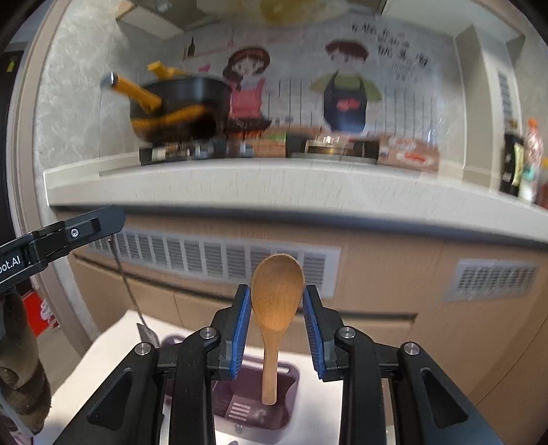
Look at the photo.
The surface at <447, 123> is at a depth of 0.60 m.
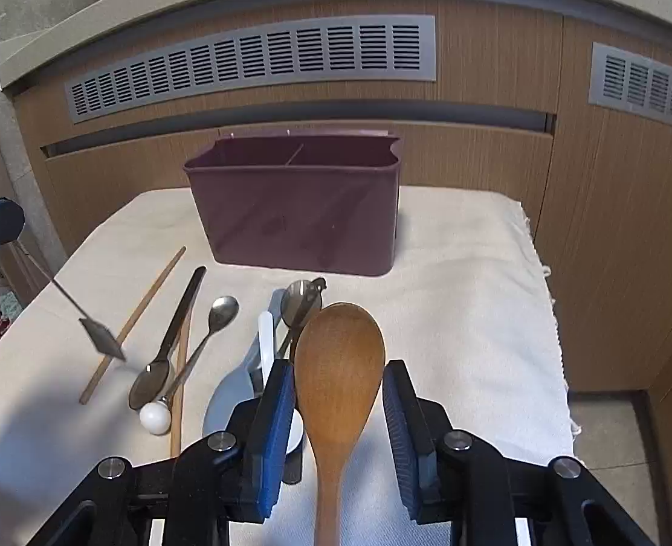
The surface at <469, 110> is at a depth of 0.39 m.
